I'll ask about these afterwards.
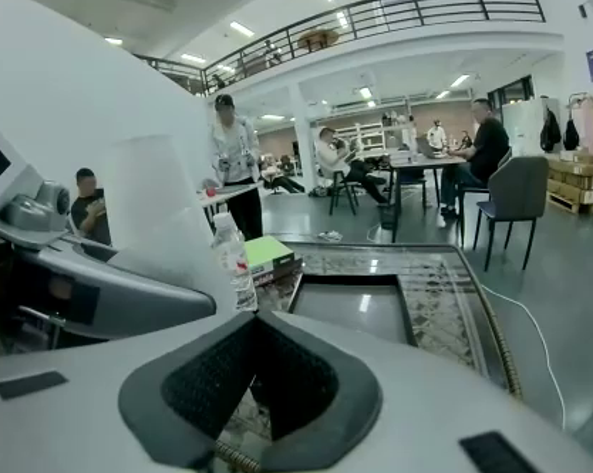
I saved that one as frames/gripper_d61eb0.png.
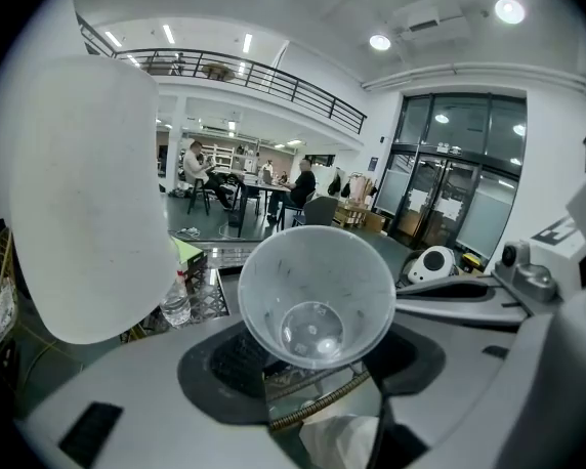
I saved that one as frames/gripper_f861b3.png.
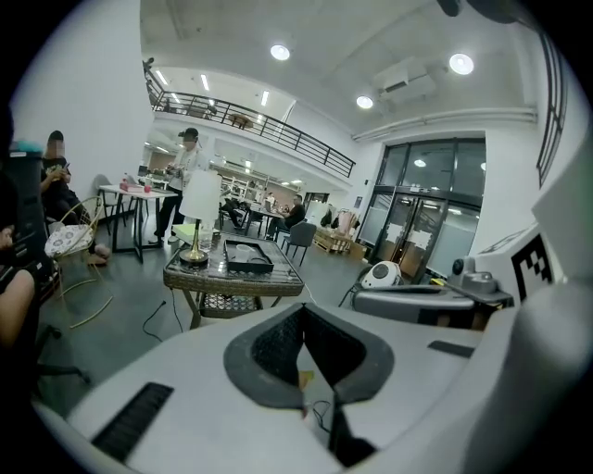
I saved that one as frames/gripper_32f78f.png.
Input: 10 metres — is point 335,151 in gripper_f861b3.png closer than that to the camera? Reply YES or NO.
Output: YES
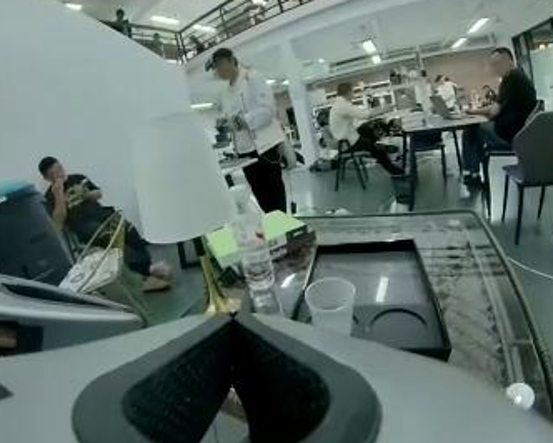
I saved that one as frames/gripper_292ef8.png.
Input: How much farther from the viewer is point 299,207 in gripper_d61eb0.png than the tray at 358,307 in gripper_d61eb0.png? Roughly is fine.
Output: Close to 3.1 metres.
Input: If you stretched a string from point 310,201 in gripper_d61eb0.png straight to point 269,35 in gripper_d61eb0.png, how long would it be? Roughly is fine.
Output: Around 3.6 metres, point to point.
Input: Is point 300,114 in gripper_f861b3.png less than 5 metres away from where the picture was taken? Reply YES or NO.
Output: YES
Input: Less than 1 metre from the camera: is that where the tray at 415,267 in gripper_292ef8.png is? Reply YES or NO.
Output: YES
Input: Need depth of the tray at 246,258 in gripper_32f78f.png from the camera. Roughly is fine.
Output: Roughly 0.6 metres from the viewpoint.
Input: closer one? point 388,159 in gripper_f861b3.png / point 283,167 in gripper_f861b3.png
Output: Going with point 388,159 in gripper_f861b3.png.
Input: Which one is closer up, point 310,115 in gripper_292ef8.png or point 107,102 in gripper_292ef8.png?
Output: Point 107,102 in gripper_292ef8.png is in front.
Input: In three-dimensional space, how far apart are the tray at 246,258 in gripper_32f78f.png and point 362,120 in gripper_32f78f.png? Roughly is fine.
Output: Around 5.9 metres.
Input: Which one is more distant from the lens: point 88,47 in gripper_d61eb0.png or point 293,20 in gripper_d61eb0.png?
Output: I think point 293,20 in gripper_d61eb0.png.
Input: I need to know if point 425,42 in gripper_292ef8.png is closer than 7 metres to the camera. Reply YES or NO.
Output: YES
